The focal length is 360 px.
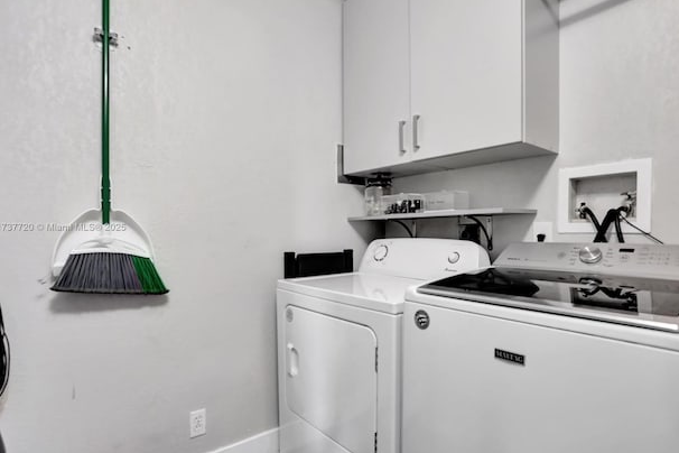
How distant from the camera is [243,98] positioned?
1.77m

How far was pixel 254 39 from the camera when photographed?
1.80 meters

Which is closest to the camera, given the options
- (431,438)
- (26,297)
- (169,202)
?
(431,438)

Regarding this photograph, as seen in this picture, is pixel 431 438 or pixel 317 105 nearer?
pixel 431 438

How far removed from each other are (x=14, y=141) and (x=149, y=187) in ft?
1.46

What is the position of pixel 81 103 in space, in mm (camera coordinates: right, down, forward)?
(-984, -467, 1378)

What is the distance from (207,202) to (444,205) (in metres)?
1.13

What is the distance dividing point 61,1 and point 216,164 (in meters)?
0.79

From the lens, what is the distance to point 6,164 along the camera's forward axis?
1254 millimetres

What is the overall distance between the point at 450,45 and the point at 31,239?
1.79 m

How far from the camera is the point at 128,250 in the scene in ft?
4.58

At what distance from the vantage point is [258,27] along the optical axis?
1.80 m

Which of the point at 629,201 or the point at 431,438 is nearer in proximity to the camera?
the point at 431,438

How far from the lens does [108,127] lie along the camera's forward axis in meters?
1.41

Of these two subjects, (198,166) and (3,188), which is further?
(198,166)

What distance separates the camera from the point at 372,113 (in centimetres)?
191

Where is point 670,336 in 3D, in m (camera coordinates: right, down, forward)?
(0.65, 0.22, 0.71)

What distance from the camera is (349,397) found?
4.39 ft

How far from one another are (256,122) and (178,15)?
544 mm

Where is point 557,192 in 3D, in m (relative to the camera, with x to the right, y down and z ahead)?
(0.93, -0.15, 1.53)

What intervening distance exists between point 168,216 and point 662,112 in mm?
1947

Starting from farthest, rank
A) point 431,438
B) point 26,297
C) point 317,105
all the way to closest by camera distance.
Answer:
point 317,105 → point 26,297 → point 431,438

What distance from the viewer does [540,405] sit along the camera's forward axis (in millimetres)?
862
